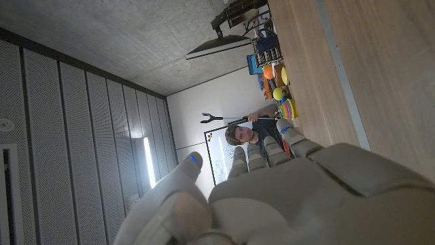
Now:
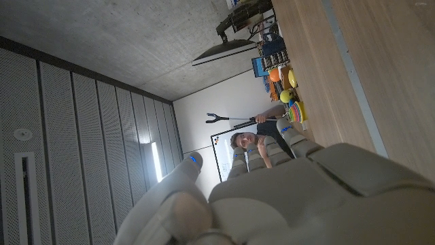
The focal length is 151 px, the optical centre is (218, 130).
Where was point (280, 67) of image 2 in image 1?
[273, 64]
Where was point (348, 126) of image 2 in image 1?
[335, 123]
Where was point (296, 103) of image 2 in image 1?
[287, 100]
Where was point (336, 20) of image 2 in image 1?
[327, 13]
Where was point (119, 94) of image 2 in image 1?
[110, 87]
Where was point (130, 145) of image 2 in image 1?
[121, 139]
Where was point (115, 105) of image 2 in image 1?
[105, 98]
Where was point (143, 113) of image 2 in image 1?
[135, 107]
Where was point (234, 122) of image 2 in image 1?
[227, 120]
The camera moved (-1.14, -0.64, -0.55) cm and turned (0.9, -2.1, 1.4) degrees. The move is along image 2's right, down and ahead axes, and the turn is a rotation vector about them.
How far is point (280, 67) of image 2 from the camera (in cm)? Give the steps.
Match in image 1: (273, 64)
Lens distortion: small, but non-square pixels can throw off triangulation
Depth ≈ 79.7 cm
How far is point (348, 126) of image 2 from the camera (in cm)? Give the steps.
Match in image 1: (335, 123)
Lens distortion: small
With the camera's turn undone = (335, 123) rotated by (-0.9, 2.1, -1.4) degrees = (344, 122)
Shift in x = 344 - 348 = -4 px, too small to triangulate
Depth ≈ 25.8 cm
